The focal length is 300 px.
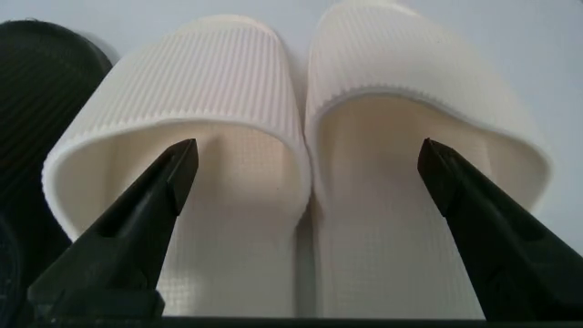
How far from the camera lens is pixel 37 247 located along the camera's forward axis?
15.2 centimetres

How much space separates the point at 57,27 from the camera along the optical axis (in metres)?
0.221

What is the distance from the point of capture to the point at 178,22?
245 mm

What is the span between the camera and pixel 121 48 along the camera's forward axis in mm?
255
